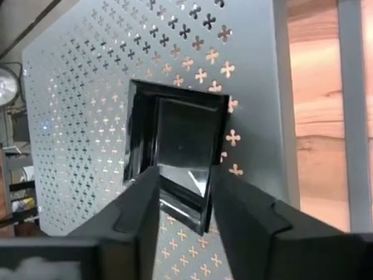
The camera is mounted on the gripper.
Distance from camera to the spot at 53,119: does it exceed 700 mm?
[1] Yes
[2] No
[2]
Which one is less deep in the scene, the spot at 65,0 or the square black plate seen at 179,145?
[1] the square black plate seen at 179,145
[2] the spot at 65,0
[1]
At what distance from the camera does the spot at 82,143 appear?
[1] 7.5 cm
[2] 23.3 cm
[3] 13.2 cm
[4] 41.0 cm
[2]
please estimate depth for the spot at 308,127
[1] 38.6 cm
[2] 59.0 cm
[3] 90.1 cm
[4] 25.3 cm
[4]
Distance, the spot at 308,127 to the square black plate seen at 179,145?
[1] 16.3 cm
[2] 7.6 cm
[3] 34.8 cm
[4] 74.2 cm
[1]
